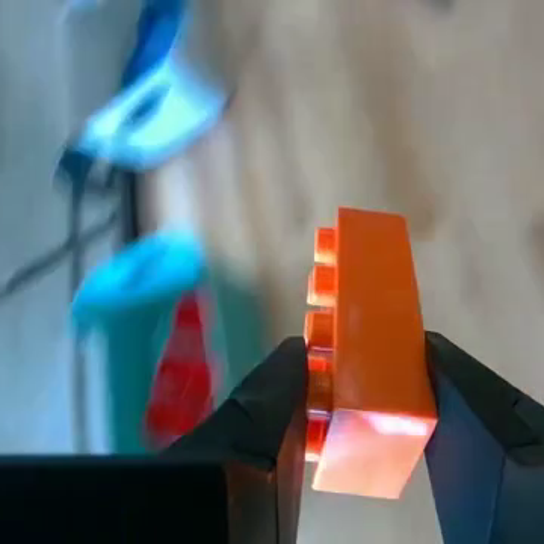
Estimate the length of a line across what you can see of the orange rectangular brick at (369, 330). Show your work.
Actual size ≈ 7.1 cm
Edge pixels: (368, 210), (371, 496)
Size in pixels = √((371 − 368)² + (496 − 210)²) = 286 px
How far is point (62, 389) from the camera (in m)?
1.843
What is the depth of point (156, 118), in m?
0.433
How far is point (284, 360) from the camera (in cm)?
9.1
